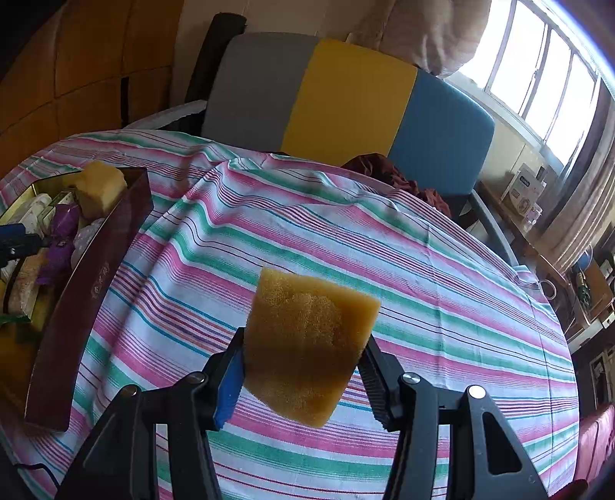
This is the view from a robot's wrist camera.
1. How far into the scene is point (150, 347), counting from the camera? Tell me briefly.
Relative to the camera, point (150, 347) sits at a depth of 14.4cm.
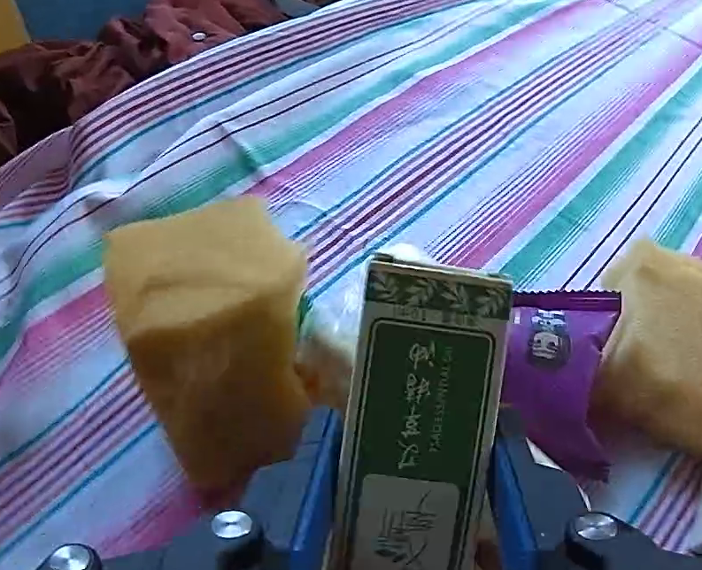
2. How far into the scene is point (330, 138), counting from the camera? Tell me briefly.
Relative to the camera, point (330, 138) sits at a depth of 27.9cm.
